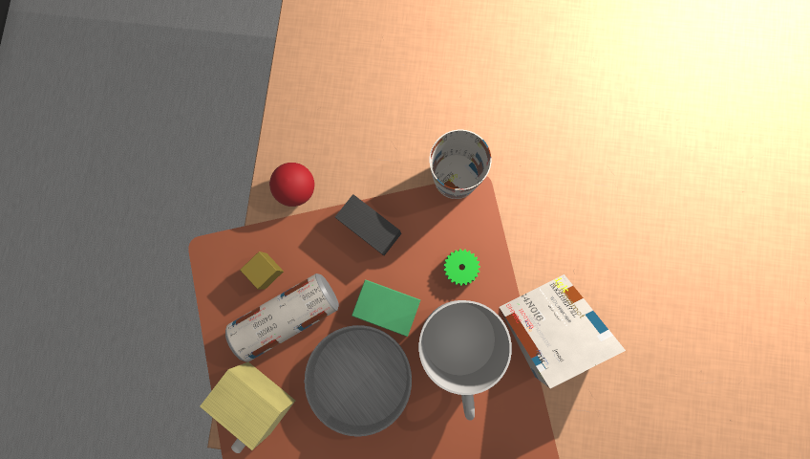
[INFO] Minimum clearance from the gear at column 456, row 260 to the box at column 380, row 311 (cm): 4 centimetres
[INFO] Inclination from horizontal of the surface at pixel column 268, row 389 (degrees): 90°
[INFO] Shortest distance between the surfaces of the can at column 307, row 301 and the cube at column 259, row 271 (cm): 2 centimetres
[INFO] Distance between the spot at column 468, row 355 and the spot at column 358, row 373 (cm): 14 centimetres
